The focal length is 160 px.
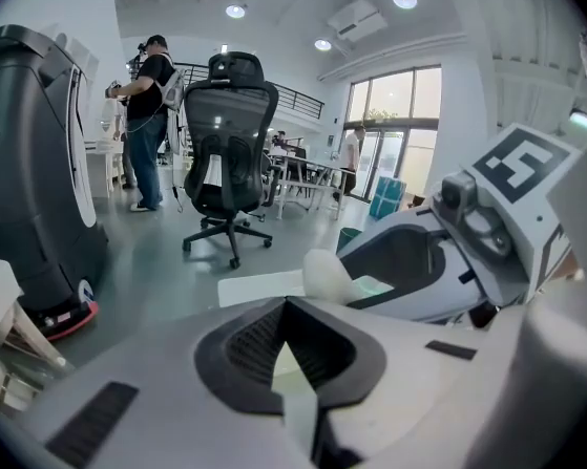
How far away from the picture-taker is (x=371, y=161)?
434.3 centimetres

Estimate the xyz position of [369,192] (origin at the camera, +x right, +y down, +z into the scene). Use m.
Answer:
(2.356, -1.269, 4.566)

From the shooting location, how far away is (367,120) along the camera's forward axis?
162.89 inches

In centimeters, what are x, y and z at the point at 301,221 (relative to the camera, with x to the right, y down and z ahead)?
(10.3, -15.3, 191.9)

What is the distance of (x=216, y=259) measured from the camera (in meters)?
0.932

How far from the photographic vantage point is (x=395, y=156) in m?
3.741

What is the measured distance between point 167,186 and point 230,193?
86.35 inches

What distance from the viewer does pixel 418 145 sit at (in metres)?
3.191

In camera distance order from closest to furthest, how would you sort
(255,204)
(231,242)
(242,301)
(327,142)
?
(242,301) < (255,204) < (231,242) < (327,142)

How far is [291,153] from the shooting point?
1.971m

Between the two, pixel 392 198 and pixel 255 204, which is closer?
pixel 255 204

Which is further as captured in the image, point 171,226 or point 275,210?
point 275,210

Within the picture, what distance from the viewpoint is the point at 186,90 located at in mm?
489

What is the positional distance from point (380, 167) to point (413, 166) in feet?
3.117

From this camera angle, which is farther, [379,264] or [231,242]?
[231,242]

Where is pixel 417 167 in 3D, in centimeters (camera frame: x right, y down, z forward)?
(325.3, -167.1, 333.8)

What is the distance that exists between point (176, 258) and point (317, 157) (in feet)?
19.116

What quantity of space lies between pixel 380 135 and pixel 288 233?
4.633 m

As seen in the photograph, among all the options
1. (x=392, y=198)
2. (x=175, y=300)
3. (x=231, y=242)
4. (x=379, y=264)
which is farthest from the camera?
(x=392, y=198)

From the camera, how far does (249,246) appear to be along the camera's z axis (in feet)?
3.821

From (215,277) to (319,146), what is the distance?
5.985 m

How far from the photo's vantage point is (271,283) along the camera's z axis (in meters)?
0.220
